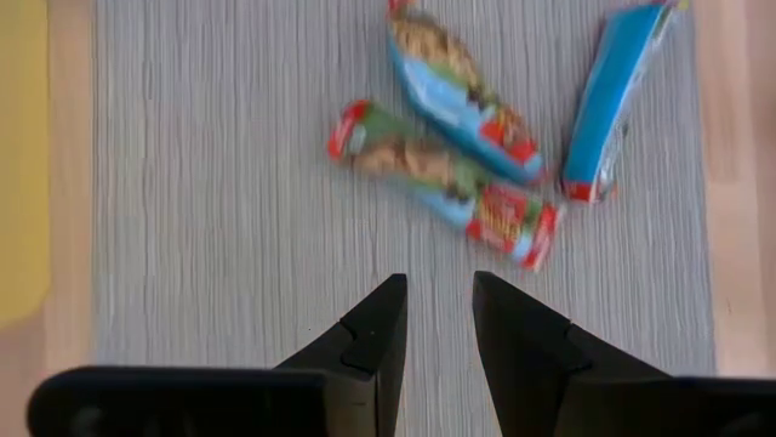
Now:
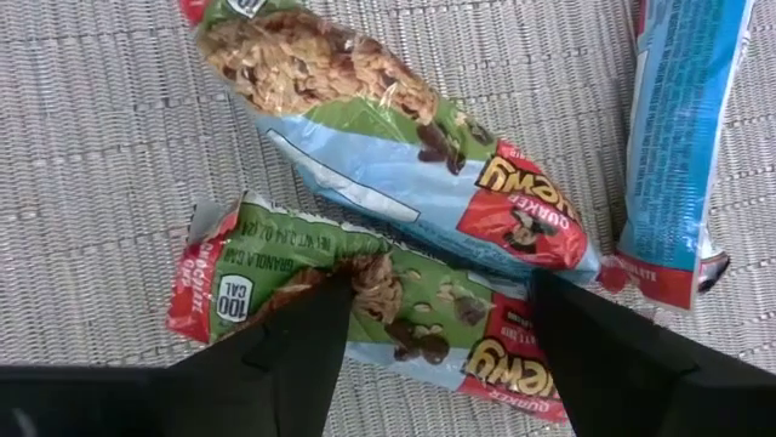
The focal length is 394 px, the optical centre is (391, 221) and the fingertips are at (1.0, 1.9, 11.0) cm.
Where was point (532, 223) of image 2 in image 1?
[512, 143]
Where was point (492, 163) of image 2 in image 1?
[497, 112]
